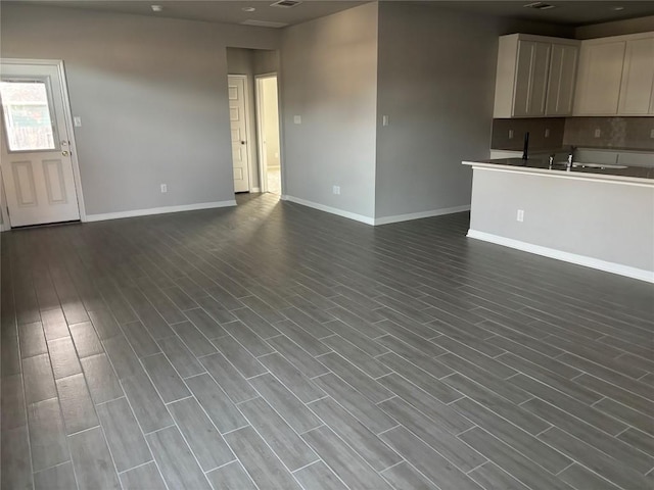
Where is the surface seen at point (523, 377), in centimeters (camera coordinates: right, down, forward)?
(112, 75, 263)

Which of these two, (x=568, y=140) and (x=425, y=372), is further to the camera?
(x=568, y=140)

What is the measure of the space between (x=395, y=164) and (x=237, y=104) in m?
3.76

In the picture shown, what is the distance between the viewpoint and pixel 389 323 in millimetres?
3332

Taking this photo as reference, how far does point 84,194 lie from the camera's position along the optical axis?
637 cm

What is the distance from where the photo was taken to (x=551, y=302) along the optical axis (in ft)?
12.1

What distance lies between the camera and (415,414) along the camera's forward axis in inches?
91.1

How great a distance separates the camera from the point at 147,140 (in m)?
6.65

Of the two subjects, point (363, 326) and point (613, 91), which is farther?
point (613, 91)

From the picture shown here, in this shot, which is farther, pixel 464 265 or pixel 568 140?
pixel 568 140

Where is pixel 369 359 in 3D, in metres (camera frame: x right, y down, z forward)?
(0.26, 0.71, 2.83)

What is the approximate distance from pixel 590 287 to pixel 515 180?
152 centimetres

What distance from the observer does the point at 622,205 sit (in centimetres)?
417

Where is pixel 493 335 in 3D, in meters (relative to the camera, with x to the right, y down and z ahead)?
(1.13, 0.61, 3.13)

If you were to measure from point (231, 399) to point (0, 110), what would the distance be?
539 centimetres

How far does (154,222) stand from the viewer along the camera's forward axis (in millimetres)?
6453

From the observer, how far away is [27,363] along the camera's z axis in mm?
2842

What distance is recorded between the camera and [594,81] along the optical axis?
7.05 meters

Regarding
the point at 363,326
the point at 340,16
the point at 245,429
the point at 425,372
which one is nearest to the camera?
the point at 245,429

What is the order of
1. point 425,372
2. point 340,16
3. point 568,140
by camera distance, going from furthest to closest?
point 568,140 > point 340,16 > point 425,372

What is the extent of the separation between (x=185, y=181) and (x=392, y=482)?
605 cm

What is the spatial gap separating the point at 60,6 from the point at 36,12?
29 centimetres

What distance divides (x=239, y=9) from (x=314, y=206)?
2.93 meters
